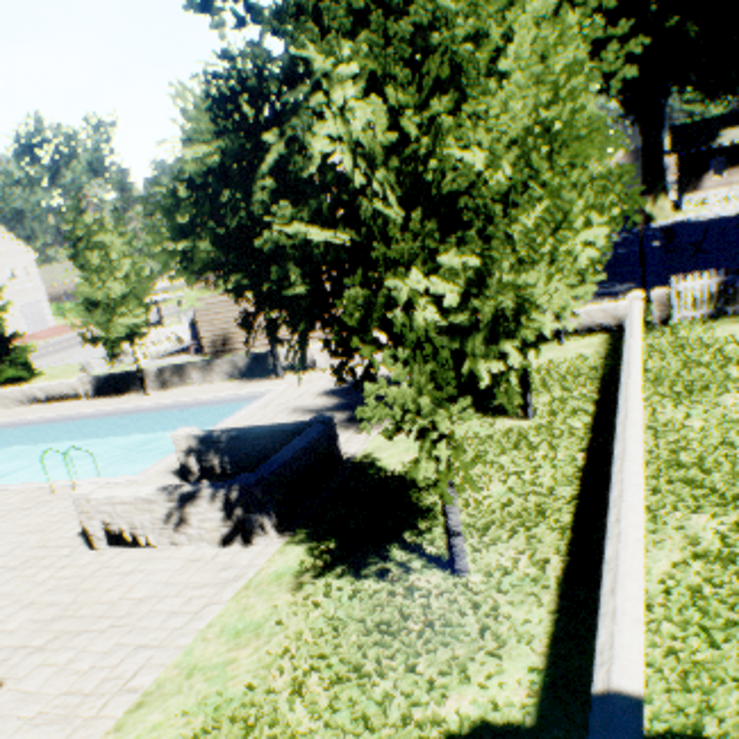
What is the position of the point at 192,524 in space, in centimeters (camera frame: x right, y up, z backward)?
(-288, -253, -1134)

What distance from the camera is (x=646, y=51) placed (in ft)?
155

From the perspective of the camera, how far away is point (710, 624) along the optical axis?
7.03 m

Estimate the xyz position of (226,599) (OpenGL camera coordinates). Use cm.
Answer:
(-196, -313, -939)

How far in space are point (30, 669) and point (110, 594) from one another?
1862 millimetres

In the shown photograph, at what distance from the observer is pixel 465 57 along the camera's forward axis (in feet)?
23.3

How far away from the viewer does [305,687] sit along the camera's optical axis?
7069 mm

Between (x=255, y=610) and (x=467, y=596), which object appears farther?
(x=255, y=610)

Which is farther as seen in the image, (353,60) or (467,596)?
(467,596)

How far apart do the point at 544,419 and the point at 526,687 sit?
28.5ft

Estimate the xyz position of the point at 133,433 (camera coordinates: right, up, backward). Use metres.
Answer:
(-8.38, -2.35, -25.21)

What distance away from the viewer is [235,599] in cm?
934

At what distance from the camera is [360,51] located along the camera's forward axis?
7081mm

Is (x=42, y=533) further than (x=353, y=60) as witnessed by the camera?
Yes

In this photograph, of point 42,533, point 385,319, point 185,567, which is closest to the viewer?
point 385,319

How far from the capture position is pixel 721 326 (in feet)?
65.5

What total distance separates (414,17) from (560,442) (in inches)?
319

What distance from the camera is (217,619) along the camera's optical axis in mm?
8861

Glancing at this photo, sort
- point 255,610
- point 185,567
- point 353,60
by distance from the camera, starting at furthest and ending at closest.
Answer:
point 185,567 → point 255,610 → point 353,60

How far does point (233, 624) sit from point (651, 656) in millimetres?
4852

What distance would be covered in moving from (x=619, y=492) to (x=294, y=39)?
585cm

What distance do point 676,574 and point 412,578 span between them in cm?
309

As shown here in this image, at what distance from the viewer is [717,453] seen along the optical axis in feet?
36.8
